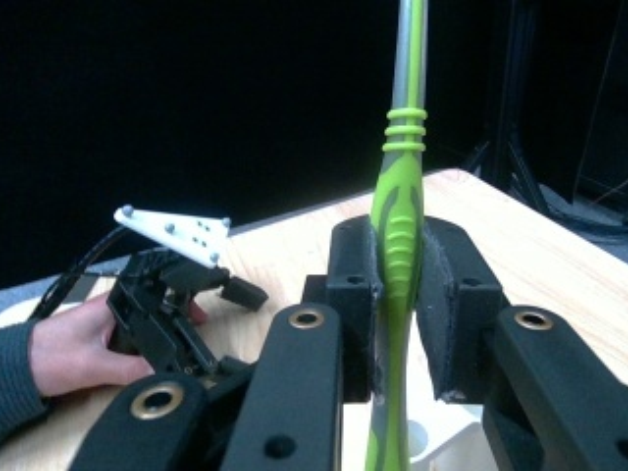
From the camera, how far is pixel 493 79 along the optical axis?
1.248 m

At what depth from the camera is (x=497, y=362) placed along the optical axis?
0.070 meters

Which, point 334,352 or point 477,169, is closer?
point 334,352

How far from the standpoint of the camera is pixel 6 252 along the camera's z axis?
1.082 metres

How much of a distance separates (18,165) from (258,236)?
76.0cm

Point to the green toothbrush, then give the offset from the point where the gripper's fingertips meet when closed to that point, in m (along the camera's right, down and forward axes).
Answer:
(403, 209), offset (0.001, -0.012, -0.018)

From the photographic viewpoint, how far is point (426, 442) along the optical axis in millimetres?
194

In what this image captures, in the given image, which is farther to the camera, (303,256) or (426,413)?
(303,256)

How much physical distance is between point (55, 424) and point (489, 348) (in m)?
0.379

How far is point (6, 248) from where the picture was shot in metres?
1.079

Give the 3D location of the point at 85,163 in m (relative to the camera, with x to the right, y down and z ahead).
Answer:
(-0.531, -0.168, 1.045)

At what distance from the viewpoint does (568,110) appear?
1264 millimetres

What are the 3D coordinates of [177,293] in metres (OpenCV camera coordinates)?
(-0.101, 0.043, 0.329)

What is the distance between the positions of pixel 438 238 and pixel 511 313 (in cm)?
2.4

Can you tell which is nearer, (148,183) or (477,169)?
(148,183)

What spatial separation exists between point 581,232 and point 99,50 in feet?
4.813

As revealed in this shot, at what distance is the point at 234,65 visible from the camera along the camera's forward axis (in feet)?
3.483

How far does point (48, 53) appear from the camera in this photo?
919 millimetres
